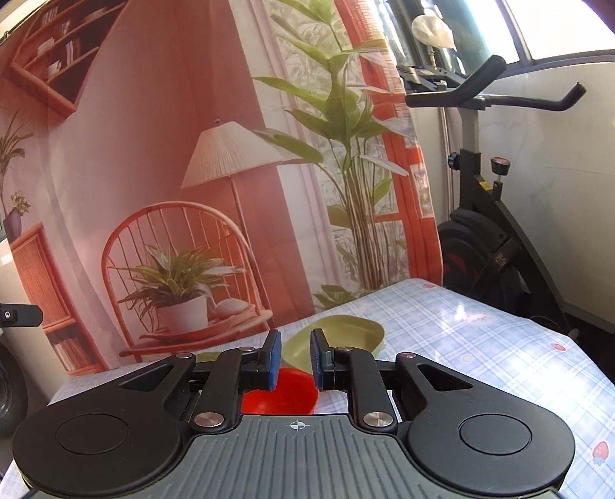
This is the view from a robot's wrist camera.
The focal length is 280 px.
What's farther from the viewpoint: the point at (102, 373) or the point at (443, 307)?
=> The point at (102, 373)
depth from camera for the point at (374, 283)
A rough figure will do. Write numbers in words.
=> Seventy-seven centimetres
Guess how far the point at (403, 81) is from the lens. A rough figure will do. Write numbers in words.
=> Sixty-three centimetres
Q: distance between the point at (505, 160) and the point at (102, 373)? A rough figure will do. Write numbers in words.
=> One hundred eleven centimetres
